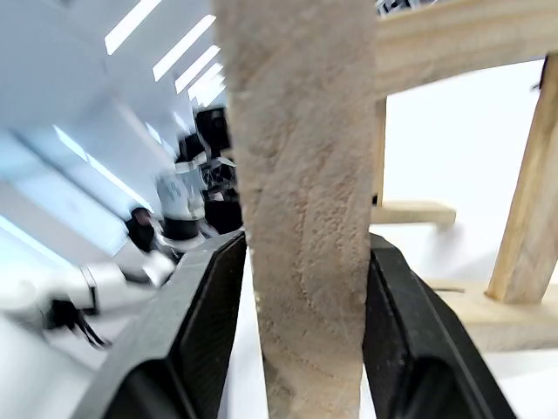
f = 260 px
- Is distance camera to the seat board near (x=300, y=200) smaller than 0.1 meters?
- Yep
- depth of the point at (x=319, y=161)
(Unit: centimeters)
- Around 6.6 centimeters
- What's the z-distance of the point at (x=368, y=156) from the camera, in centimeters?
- Around 6.6 centimeters
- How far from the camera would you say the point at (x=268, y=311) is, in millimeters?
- Around 79 millimeters
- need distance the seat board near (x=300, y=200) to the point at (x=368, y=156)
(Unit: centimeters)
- Around 2.0 centimeters
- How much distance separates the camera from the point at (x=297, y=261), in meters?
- Around 0.073 meters
